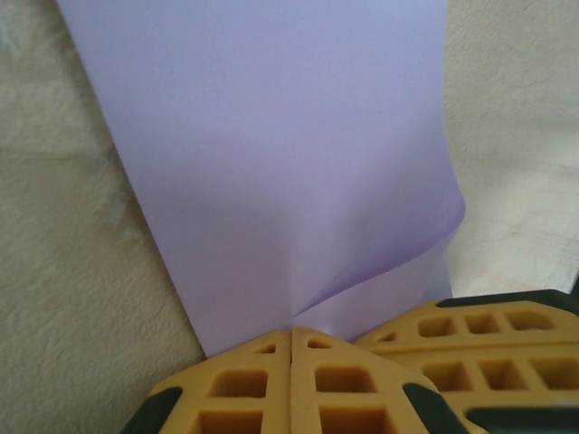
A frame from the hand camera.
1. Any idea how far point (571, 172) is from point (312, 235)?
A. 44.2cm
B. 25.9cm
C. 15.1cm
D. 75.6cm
B
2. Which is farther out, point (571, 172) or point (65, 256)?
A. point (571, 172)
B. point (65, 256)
A
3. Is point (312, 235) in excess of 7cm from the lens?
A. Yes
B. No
A
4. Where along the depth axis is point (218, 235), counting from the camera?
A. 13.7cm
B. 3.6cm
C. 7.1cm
C
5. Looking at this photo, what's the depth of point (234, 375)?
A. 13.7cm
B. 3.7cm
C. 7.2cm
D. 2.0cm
C
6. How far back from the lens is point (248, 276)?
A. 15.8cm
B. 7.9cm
B
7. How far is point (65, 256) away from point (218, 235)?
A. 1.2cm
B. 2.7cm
B
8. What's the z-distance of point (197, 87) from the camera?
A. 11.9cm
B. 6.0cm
B
